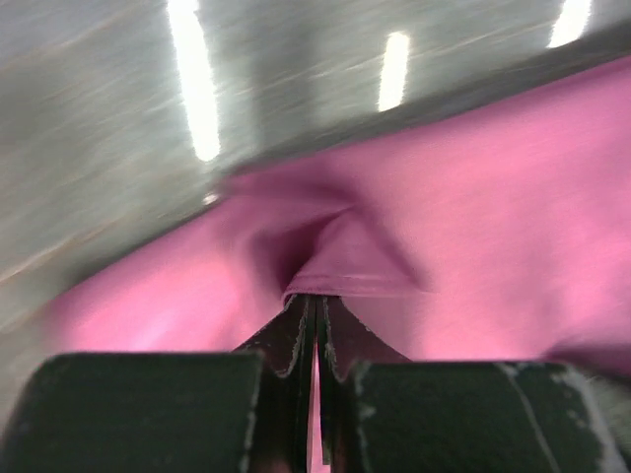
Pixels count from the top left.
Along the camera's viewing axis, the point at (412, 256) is 15.3cm out.
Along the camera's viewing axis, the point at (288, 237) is 14.3cm out.
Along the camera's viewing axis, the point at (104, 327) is 16.3cm out.
